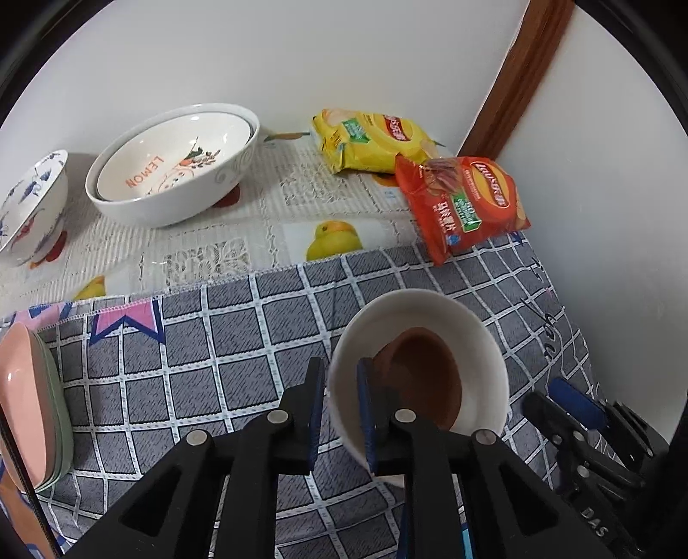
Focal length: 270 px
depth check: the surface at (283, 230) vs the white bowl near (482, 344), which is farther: My answer is the surface at (283, 230).
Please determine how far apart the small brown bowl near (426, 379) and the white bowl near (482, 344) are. They're about 5.0 centimeters apart.
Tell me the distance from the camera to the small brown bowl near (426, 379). Close to 15.3 centimeters.
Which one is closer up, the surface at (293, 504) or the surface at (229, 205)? Pretty sure it's the surface at (293, 504).
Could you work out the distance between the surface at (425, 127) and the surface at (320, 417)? About 50.5 centimeters.
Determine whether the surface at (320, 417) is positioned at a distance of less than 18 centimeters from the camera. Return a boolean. true
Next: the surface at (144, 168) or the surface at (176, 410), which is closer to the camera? That's the surface at (176, 410).
